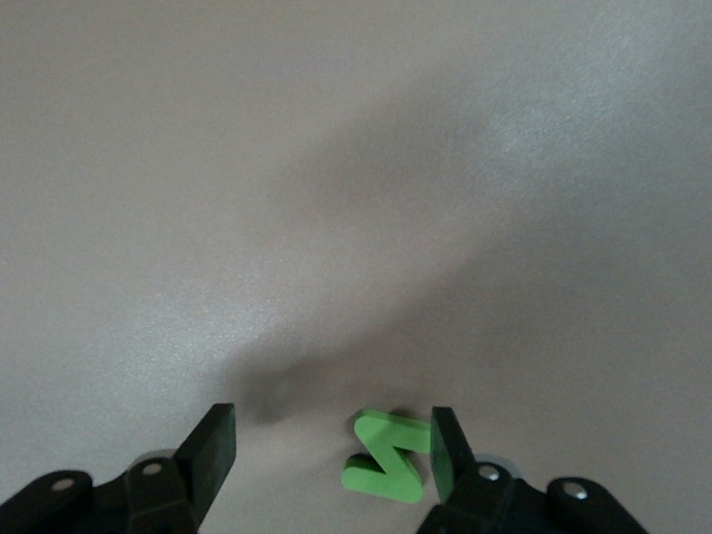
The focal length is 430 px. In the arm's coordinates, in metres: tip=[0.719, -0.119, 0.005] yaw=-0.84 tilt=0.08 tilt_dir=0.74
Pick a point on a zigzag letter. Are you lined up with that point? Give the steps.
Zigzag letter: at (388, 458)
Going straight down, the gripper lands at: (333, 426)
Error right in the picture ~ 0.020 m
Error up in the picture ~ -0.010 m
Picture right, in the arm's axes = (cos(yaw), sin(yaw)) = (cos(-0.84), sin(-0.84)) = (0.667, -0.745)
Picture up, in the arm's axes = (-sin(yaw), cos(yaw)) = (0.745, 0.667)
Move = error right * picture right + error up * picture up = 0.020 * (0.667, -0.745) + (-0.010) * (0.745, 0.667) = (0.006, -0.022) m
New position = tip + move = (0.719, -0.119) + (0.006, -0.022) = (0.725, -0.141) m
Length of the move = sqrt(0.006**2 + (-0.022)**2) = 0.023 m
Lined up (within 0.02 m)? 0.023 >= 0.02, so no
